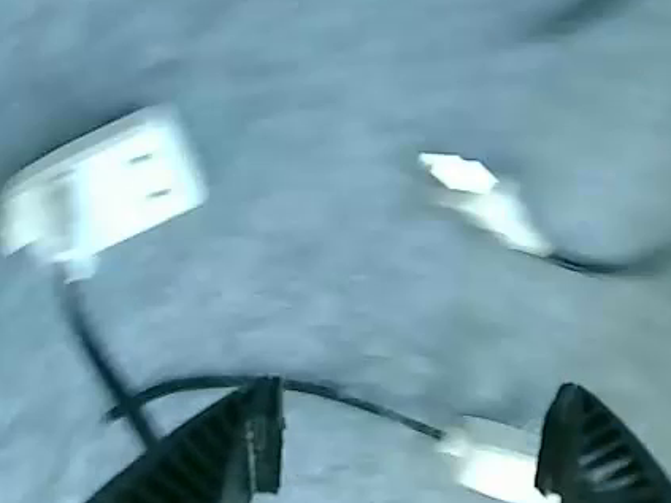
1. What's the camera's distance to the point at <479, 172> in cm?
23.7 centimeters
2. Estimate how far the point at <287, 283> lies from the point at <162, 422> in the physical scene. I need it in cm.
6.8 centimeters
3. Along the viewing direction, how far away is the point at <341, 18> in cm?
22.0 centimeters
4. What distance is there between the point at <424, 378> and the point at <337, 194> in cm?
8.3 centimeters
